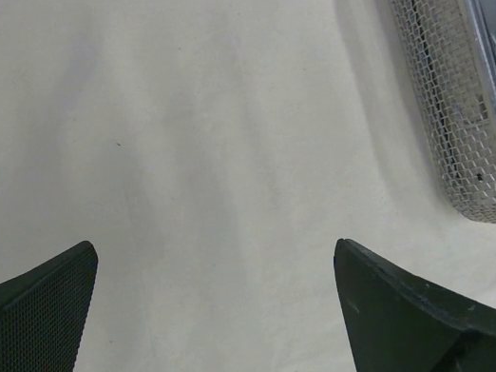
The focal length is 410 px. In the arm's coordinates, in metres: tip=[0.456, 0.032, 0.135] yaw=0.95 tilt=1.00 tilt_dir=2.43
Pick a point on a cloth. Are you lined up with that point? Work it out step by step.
Cloth: at (162, 113)
Going straight down, the gripper lands at: (190, 249)
Error right in the image ≈ -0.020 m
Error up in the image ≈ 0.086 m
Image right, in the arm's axes = (cos(yaw), sin(yaw)) = (cos(0.95), sin(0.95)) = (0.582, 0.813)
Image up, in the arm's axes = (-sin(yaw), cos(yaw)) = (-0.813, 0.582)
Move = error right × image right + error up × image up = -0.020 × (0.582, 0.813) + 0.086 × (-0.813, 0.582) = (-0.082, 0.034) m
Goal = tip + move = (0.456, 0.032) + (-0.082, 0.034) = (0.374, 0.066) m
Length of the move = √((-0.082)² + 0.034²) = 0.089 m
Lined up (within 0.02 m)? 0.089 ≥ 0.02, so no
